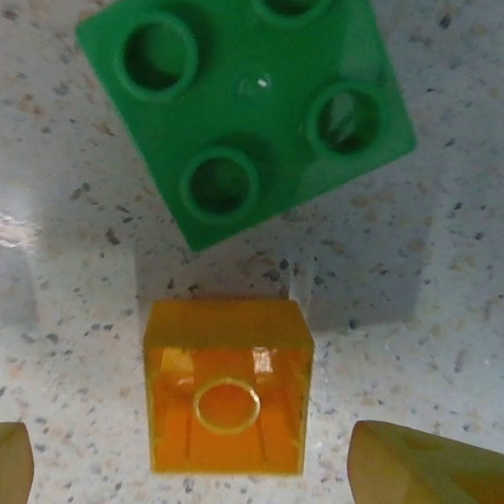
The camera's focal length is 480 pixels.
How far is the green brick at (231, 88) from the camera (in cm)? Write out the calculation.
True size ≈ 3.0 cm
Edge pixels: (132, 135), (375, 21)
Size in the image = √((375 - 132)² + (135 - 21)²) = 268 px
Distance = focal length × true size / size in the image = 480 × 3.0 / 268 = 5.4 cm
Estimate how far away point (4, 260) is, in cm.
10.7
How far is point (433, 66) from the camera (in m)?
0.089
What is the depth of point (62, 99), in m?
0.094
